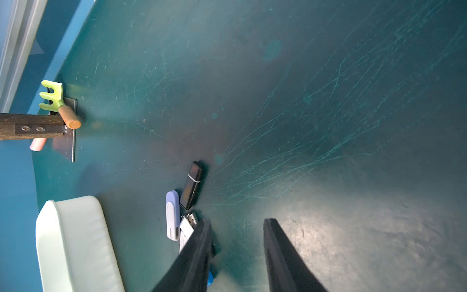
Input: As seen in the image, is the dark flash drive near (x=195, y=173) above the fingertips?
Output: yes
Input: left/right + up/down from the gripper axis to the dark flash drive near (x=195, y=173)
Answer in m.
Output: left: 0.05 meters and down: 0.03 meters
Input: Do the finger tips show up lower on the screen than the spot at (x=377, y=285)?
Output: no
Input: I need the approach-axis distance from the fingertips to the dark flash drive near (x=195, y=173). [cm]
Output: 9 centimeters
